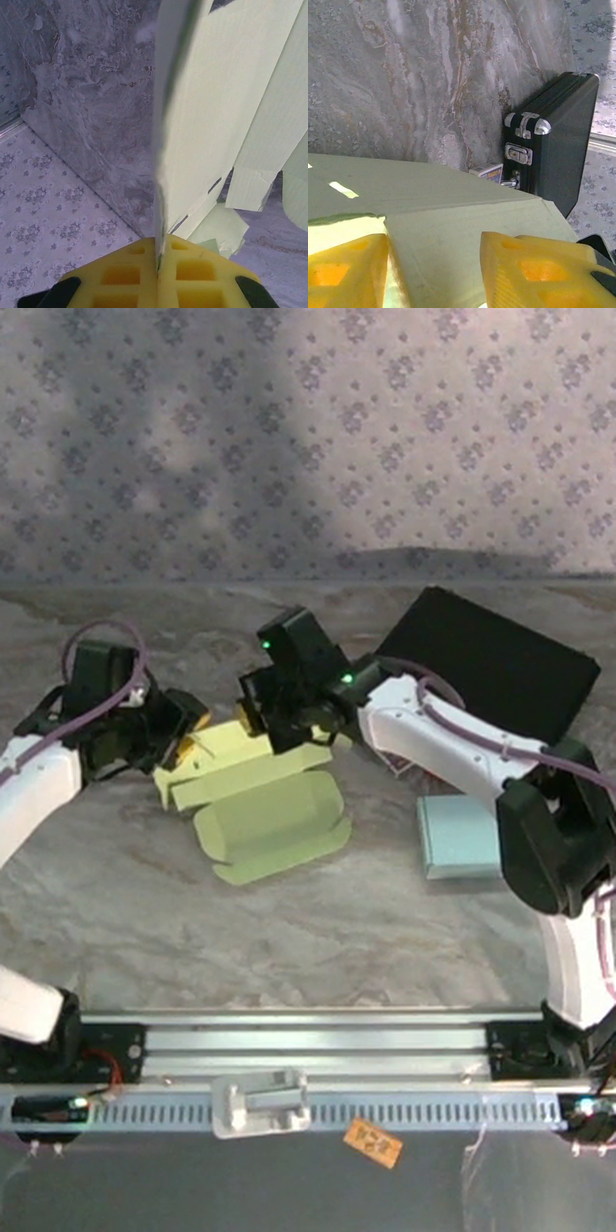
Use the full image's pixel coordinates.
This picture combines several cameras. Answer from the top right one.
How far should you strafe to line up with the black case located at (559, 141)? It's 18.4 cm to the right.
